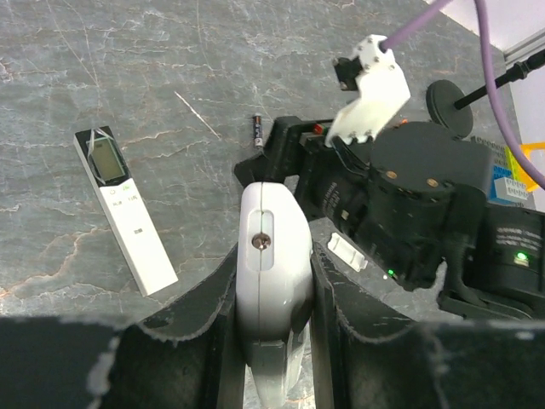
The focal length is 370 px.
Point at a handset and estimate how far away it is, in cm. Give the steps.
Position in the image: (127, 214)
Opposite edges: (89, 129), (160, 289)
Apparent size = sqrt((160 - 89)**2 + (289 - 129)**2) = 175 px
Real size ~ 14.9 cm
Depth = focal length * real size / apparent size = 370 * 14.9 / 175 = 31.5 cm
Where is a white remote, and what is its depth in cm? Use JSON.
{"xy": [272, 281], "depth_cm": 9.6}
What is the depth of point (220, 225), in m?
0.38
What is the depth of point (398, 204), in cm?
20.8
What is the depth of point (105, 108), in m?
0.35
